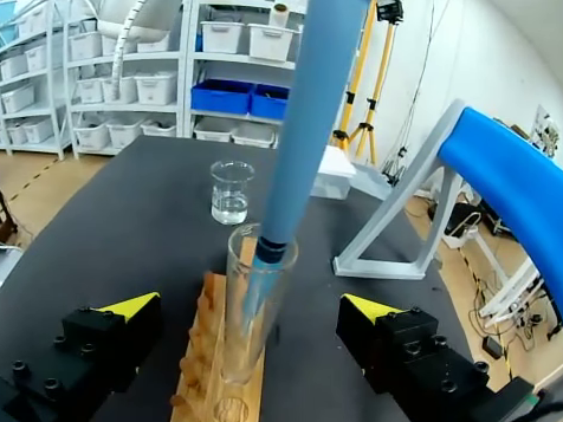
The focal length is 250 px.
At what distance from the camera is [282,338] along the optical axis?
9.85 inches

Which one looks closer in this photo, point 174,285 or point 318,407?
point 318,407

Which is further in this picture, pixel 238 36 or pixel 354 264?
pixel 238 36

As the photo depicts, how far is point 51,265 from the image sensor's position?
23.1cm

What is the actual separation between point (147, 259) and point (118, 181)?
0.740 ft

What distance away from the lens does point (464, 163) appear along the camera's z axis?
0.191 meters

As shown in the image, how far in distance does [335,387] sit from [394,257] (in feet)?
0.826

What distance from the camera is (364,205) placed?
1.678ft

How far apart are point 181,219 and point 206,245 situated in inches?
2.76

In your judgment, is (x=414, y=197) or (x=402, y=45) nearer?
(x=402, y=45)

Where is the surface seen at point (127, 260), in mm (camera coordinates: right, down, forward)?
(-204, 67, 282)

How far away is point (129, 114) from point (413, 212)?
2821 mm

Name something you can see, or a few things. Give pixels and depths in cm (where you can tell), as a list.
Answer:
- clear test tube (247, 311)
- beaker (232, 190)
- rack (212, 419): 10.8 cm

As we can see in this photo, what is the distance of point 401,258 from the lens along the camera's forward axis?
1.299 feet

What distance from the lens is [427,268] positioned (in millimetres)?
383

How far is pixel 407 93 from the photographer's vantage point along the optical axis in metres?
2.027

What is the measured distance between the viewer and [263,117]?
5.380 ft

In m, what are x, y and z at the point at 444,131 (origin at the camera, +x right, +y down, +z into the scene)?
(0.178, -0.083, 0.218)
